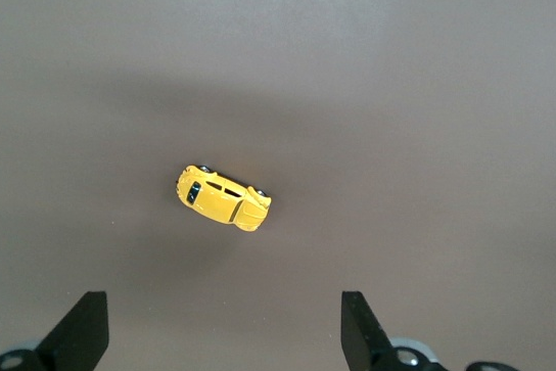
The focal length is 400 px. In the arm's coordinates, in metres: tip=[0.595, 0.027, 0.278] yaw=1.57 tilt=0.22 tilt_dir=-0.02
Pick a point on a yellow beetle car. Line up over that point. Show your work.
Yellow beetle car: at (217, 196)
Where the gripper would land: (241, 127)
Error right in the picture ≈ -0.027 m
Error up in the picture ≈ -0.066 m
Picture right, in the arm's axes = (cos(yaw), sin(yaw)) = (cos(1.57), sin(1.57)) = (0.001, 1.000)
Picture up, in the arm's axes = (-sin(yaw), cos(yaw)) = (-1.000, 0.001)
Move = error right * picture right + error up * picture up = -0.027 * (0.001, 1.000) + (-0.066) * (-1.000, 0.001) = (0.066, -0.027) m
New position = tip + move = (0.595, 0.027) + (0.066, -0.027) = (0.661, 0.000) m
Length of the move = sqrt(0.066^2 + (-0.027)^2) = 0.071 m
Lined up before the move (within 0.02 m)? 0.071 >= 0.02, so no
